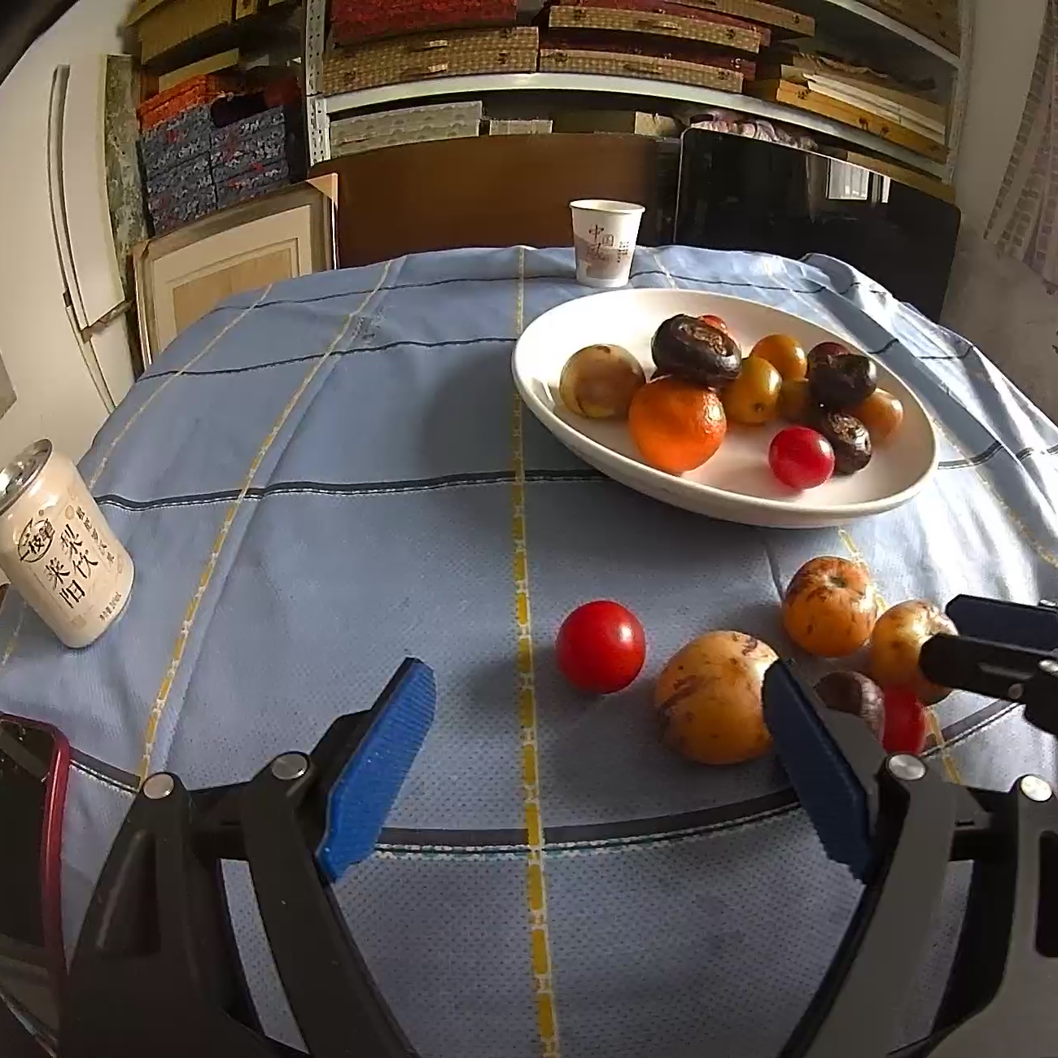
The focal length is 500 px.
1. Turn the image a quarter turn counterclockwise. Which of the yellow-brown fruit at (x=714, y=698) or the paper cup would then be further right?
The yellow-brown fruit
2. If the arm drove the camera straight at either of the paper cup or the red tomato at (x=601, y=645) at the same speed, which would leave less time to stop before impact?
The red tomato
3. Would the lens need a longer focus distance for the red tomato at (x=601, y=645) than for the paper cup?
No
